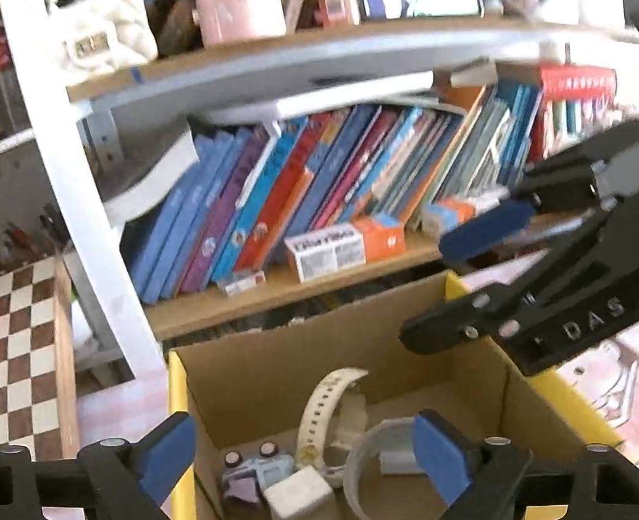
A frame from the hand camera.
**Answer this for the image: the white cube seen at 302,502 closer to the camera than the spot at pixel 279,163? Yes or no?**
Yes.

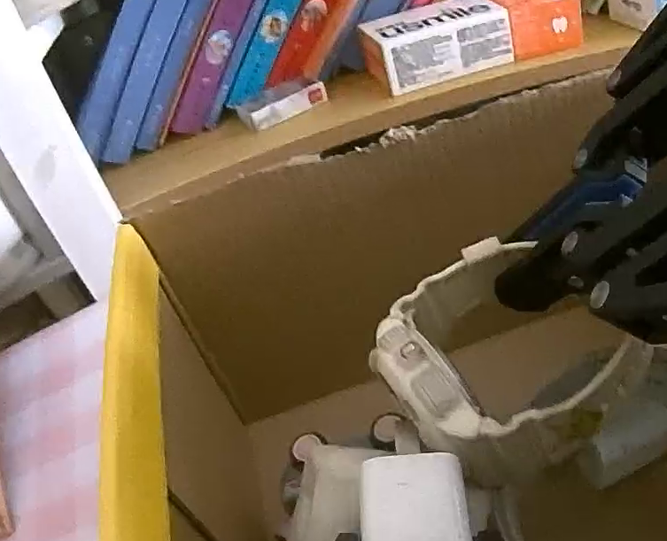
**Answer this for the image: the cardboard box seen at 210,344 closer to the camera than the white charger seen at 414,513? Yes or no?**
No.

